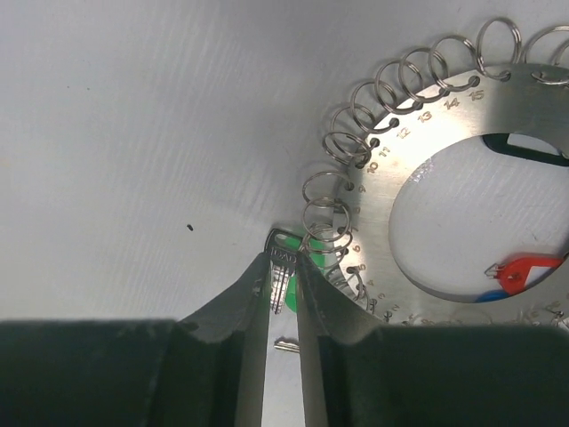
Between the point at x=436, y=108 and the point at x=150, y=288, the lens is nearest to the point at x=436, y=108.
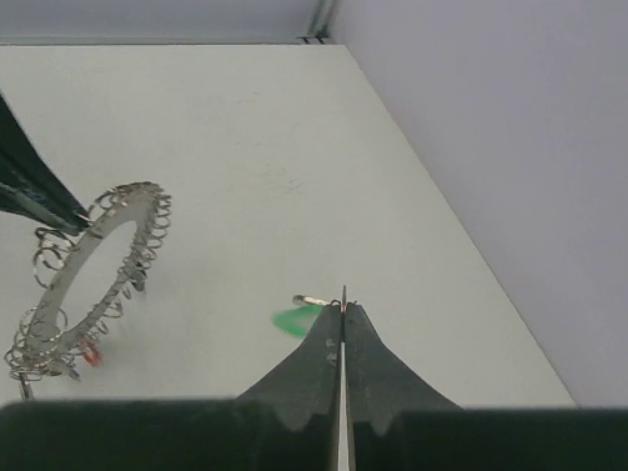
Between the point at x=0, y=311 and the point at x=491, y=183, the lens is nearest to the point at x=0, y=311.
